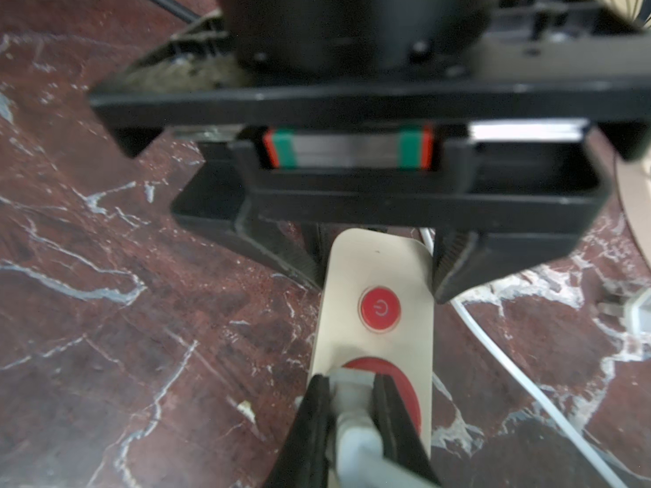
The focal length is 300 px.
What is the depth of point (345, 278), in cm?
12.3
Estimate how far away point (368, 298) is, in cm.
11.9
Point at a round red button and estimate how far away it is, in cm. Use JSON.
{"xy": [379, 302], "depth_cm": 11.9}
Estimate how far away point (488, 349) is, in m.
0.161
